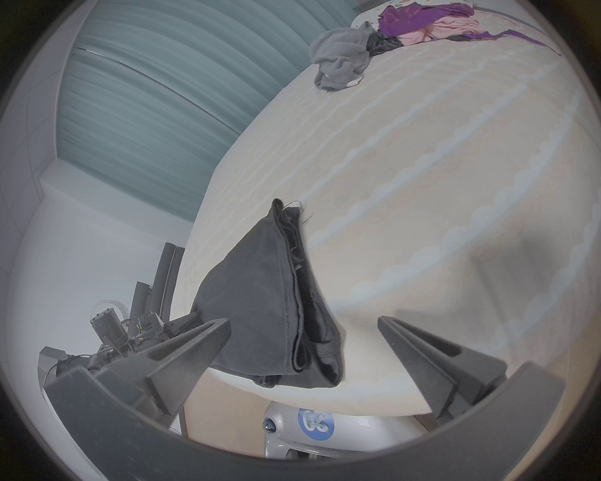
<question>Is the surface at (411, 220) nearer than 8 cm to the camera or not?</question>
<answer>No</answer>
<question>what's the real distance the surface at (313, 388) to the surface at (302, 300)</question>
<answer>8.1 cm</answer>
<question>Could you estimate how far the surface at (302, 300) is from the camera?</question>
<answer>14.6 cm</answer>
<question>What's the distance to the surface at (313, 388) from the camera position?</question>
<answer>11.1 cm</answer>
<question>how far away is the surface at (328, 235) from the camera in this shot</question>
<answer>17.4 cm</answer>
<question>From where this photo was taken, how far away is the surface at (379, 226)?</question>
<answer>13.7 cm</answer>
